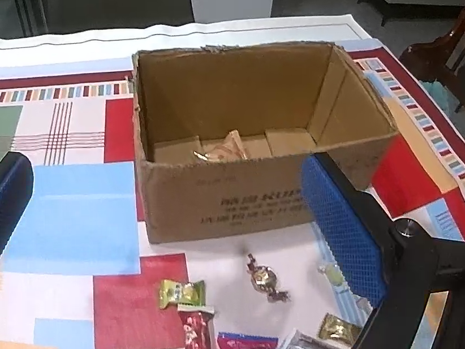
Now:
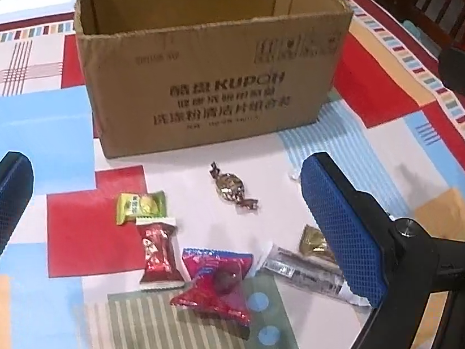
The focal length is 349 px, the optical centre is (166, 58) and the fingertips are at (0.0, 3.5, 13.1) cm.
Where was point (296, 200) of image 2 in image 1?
[320, 291]
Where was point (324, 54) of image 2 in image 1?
[367, 166]
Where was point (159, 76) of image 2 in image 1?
[214, 192]
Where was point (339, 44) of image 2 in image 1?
[382, 157]
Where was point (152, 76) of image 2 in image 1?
[208, 193]
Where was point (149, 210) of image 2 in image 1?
[190, 298]
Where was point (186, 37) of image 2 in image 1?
[243, 167]
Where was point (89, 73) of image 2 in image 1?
[147, 186]
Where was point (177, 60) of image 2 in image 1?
[232, 181]
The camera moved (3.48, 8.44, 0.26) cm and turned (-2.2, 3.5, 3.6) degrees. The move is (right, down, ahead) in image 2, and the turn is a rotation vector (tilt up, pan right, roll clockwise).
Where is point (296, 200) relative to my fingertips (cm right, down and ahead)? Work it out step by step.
In image 1: (320, 291)
Lens distortion: too large to triangulate
Estimated depth ≈ 28.9 cm
Right of the camera ≈ 12.0 cm
Down from the camera ≈ 13.2 cm
From the fingertips = (right, down, depth) - fingertips = (12.0, 13.2, 28.9) - (0.0, 3.5, 13.1) = (12.0, 9.7, 15.8) cm
Between the fingers? no
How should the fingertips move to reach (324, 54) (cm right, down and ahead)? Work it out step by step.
In image 1: (367, 166)
Lens distortion: too large to triangulate
Estimated depth ≈ 28.8 cm
Right of the camera ≈ 14.0 cm
Down from the camera ≈ -0.4 cm
From the fingertips = (right, down, depth) - fingertips = (14.0, -0.4, 28.8) - (0.0, 3.5, 13.1) = (14.0, -3.9, 15.7) cm
Between the fingers? no
